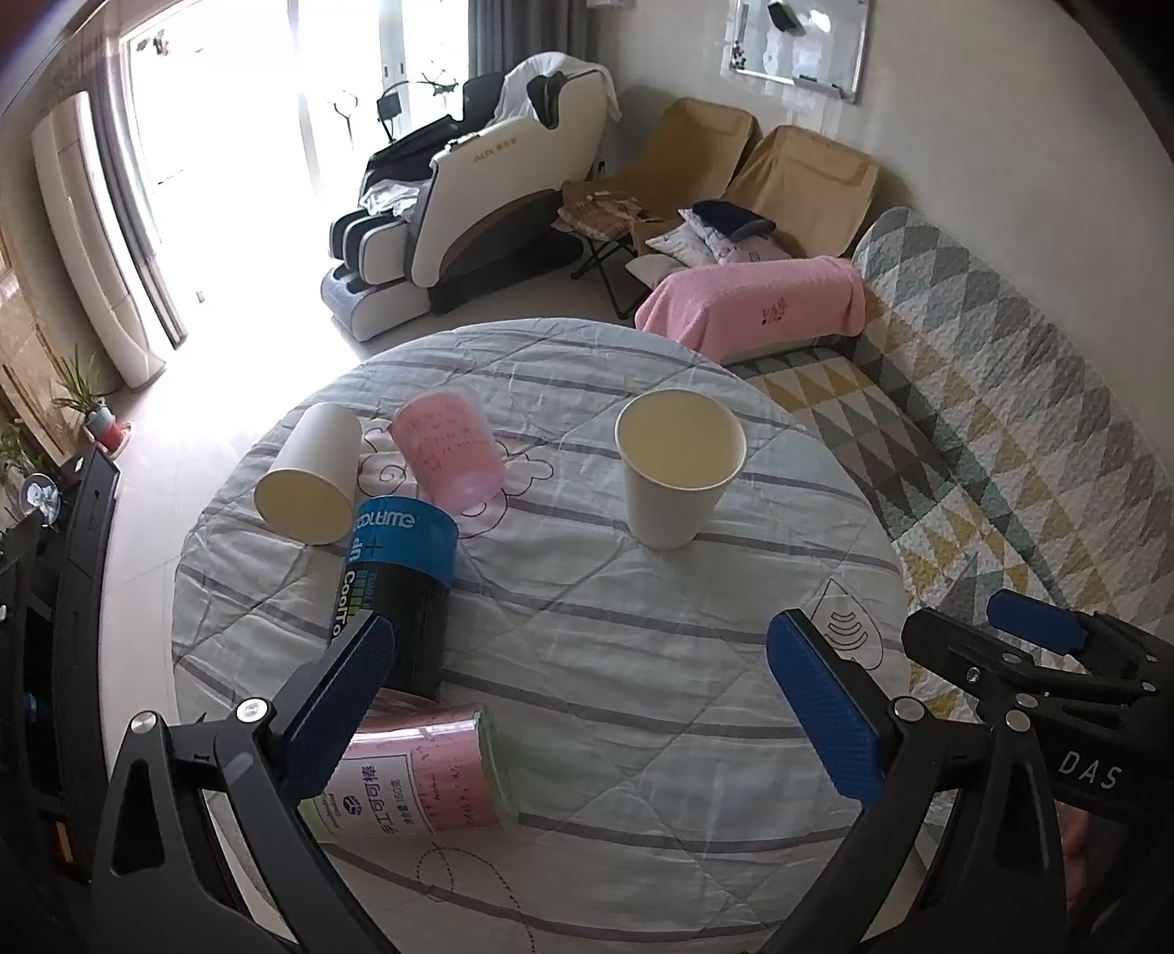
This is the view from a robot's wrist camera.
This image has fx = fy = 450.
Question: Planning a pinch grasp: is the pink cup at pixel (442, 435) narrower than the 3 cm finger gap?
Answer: no

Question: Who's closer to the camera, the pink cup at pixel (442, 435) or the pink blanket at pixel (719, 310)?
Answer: In the comparison between the pink cup at pixel (442, 435) and the pink blanket at pixel (719, 310), the closer to the camera is the pink cup.

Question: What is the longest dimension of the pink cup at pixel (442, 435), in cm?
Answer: The overall length of the pink cup at pixel (442, 435) works out to 8.4 cm.

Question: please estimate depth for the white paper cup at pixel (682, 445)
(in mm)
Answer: The distance from the camera to the white paper cup at pixel (682, 445) is 244 mm.

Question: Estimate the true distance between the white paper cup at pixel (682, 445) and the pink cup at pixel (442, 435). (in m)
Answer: The real-world distance between the white paper cup at pixel (682, 445) and the pink cup at pixel (442, 435) is approximately 0.150 m.

